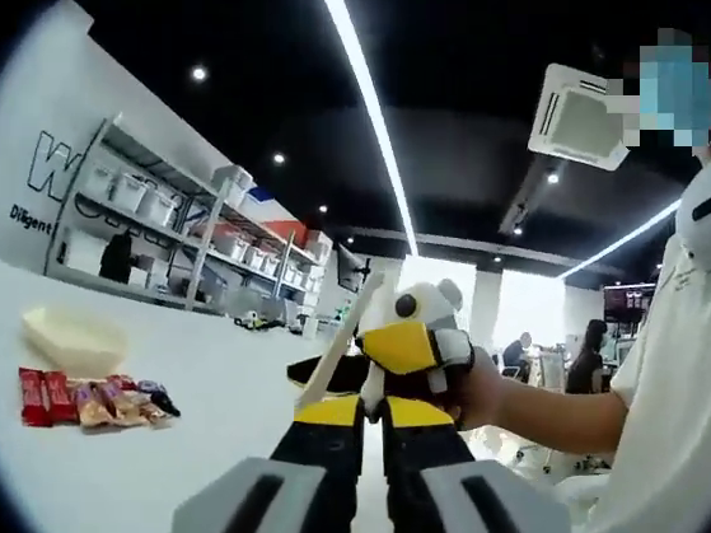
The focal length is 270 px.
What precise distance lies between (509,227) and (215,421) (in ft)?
15.247

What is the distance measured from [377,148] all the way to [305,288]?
10.074 feet

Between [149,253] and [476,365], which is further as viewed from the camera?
[149,253]

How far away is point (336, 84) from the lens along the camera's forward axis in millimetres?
2130

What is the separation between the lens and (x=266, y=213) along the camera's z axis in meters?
4.556

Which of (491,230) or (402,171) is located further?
(491,230)

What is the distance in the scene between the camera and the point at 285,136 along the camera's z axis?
3.115 m

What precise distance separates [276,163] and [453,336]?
13.638 ft

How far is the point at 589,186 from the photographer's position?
225.8cm

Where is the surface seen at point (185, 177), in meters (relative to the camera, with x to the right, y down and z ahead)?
(-1.902, -1.005, 2.427)

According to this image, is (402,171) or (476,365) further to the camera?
(402,171)

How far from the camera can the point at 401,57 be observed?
5.499ft

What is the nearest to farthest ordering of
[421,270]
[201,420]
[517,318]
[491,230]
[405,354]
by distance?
[405,354]
[201,420]
[491,230]
[517,318]
[421,270]

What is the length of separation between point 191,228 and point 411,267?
14.902 feet

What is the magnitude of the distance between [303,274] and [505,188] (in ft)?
12.274

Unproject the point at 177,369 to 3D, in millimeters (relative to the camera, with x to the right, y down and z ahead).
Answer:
(-321, 177, 374)

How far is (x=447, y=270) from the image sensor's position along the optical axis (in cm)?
571.4

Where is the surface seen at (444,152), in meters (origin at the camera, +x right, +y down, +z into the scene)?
(1.006, -1.333, 2.774)

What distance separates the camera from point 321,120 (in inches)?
106.93

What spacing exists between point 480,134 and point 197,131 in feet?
11.660

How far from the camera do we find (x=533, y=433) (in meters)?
0.199

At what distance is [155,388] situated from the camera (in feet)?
0.817

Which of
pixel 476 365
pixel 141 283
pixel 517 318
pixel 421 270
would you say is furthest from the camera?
pixel 421 270
